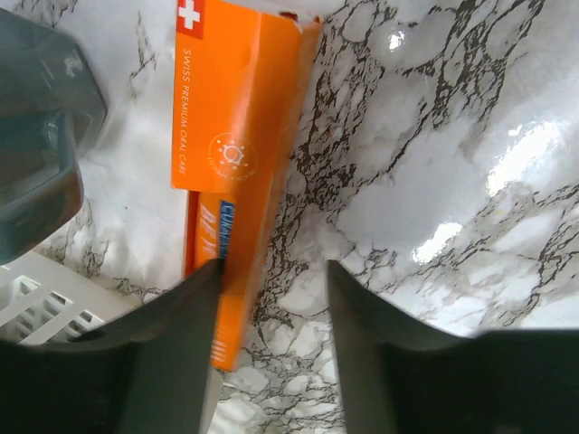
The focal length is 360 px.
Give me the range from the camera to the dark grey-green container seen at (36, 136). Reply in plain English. The distance between the lens and the dark grey-green container seen at (36, 136) is 0.121 m.
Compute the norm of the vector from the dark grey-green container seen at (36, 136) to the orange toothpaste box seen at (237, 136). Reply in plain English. The segment joining the dark grey-green container seen at (36, 136) and the orange toothpaste box seen at (237, 136) has a length of 0.073 m.
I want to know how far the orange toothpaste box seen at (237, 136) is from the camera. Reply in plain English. Along the camera's viewing axis, the orange toothpaste box seen at (237, 136) is 0.109 m out.
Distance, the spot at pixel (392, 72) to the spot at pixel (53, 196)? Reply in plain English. Measured point to point, the spot at pixel (392, 72) and the spot at pixel (53, 196) are 0.109 m apart.
